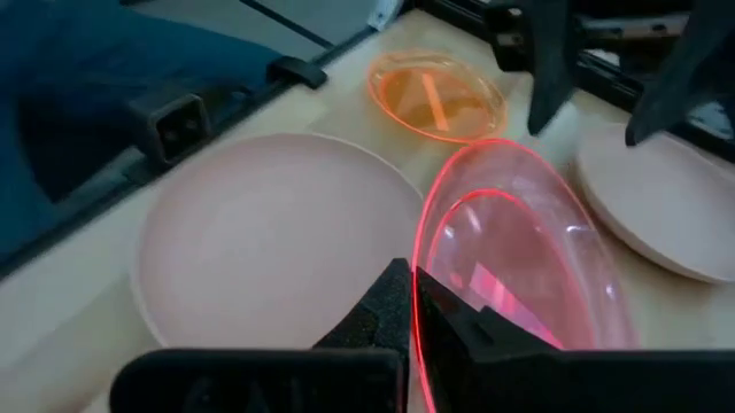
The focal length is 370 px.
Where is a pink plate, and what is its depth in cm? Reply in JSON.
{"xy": [281, 219], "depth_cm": 27.0}
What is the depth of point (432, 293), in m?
0.082
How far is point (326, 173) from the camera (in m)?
0.309
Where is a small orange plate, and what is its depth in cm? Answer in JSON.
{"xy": [432, 93], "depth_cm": 40.9}
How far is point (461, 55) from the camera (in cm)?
48.0
